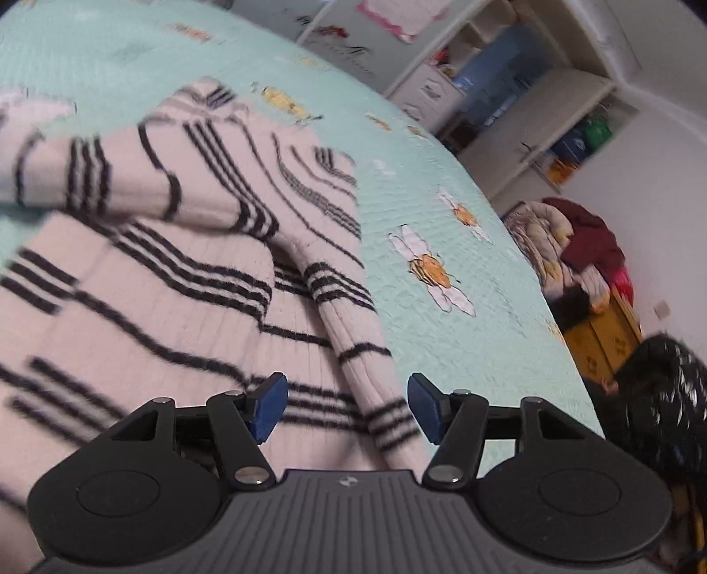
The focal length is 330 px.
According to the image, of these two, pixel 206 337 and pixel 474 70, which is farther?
pixel 474 70

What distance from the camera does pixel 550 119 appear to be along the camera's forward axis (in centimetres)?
194.1

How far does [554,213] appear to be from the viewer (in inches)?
52.63

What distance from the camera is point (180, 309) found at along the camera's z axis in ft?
0.46

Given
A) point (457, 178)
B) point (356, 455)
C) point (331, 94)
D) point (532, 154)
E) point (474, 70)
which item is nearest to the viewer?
point (356, 455)

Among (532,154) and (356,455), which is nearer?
(356,455)

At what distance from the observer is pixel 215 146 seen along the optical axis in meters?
0.20

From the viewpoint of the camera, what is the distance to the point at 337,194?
0.31 meters

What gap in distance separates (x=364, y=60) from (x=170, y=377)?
2192 millimetres

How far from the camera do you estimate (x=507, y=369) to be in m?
0.39

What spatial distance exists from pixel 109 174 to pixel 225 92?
0.23 metres

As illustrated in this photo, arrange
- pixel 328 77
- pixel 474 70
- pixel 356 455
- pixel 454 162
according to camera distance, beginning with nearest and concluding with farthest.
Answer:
1. pixel 356 455
2. pixel 328 77
3. pixel 454 162
4. pixel 474 70

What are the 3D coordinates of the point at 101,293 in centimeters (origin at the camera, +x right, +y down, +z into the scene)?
(-10.4, -0.2, 11.0)

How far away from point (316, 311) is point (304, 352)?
0.118 feet

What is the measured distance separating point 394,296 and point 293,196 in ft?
0.44

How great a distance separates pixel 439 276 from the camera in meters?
0.41

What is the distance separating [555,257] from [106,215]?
4.947ft

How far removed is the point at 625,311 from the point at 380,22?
2.04 metres

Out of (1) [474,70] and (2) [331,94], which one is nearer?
(2) [331,94]

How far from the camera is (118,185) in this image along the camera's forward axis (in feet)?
0.44

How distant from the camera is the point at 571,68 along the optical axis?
187.9cm

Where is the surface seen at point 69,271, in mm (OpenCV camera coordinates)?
(-129, -12, 111)

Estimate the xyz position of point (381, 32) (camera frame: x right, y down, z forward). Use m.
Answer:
(0.204, -1.637, 1.532)
